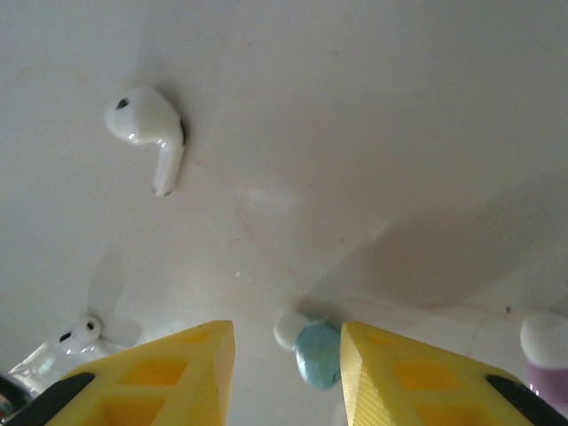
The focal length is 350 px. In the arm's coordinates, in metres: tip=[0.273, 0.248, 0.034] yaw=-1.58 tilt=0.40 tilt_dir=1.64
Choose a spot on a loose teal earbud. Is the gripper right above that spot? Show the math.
Loose teal earbud: pixel (319, 356)
Spot straight below the gripper: (312, 291)
Error right in the picture ≈ 0.006 m
Error up in the picture ≈ -0.016 m
Picture right, in the arm's axes = (cos(yaw), sin(yaw)) = (cos(-1.58), sin(-1.58)) = (-0.009, -1.000)
Picture up, in the arm's axes = (-sin(yaw), cos(yaw)) = (1.000, -0.009)
Move = error right × picture right + error up × picture up = 0.006 × (-0.009, -1.000) + (-0.016) × (1.000, -0.009) = (-0.016, -0.006) m
New position = tip + move = (0.273, 0.248) + (-0.016, -0.006) = (0.257, 0.242) m
Length of the move = √((-0.016)² + (-0.006)²) = 0.017 m
Lined up (within 0.02 m)? 0.017 < 0.02, so yes
